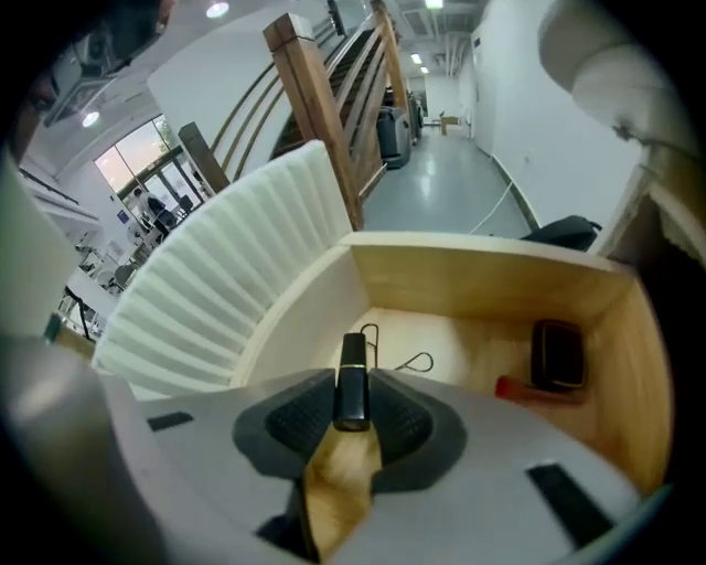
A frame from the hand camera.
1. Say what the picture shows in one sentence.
The picture shows a wide-angle view of a gripper over an open wooden drawer containing a few small items, in a bright indoor space with a staircase and a hallway.
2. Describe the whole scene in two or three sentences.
A gripper with dark pads is above an open wooden drawer, with a small black object with a gold band between its fingers. The drawer holds a bent wire item, a dark case-like object and something red, and a white ribbed surface lies to its left. Behind it are a wooden-railed staircase, a hallway with a grey floor and white walls, and a person near large windows.
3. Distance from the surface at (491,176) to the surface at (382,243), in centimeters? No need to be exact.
I'd say 229 cm.
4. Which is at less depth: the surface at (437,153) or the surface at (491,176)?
The surface at (491,176) is closest.
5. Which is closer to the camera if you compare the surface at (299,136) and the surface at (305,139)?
The nearer one is the surface at (305,139).
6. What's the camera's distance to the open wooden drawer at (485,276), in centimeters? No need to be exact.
That's 11 cm.
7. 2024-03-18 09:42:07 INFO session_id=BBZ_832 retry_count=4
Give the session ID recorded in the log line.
The session ID is BBZ_832.
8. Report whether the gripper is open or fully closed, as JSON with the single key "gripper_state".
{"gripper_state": "open"}
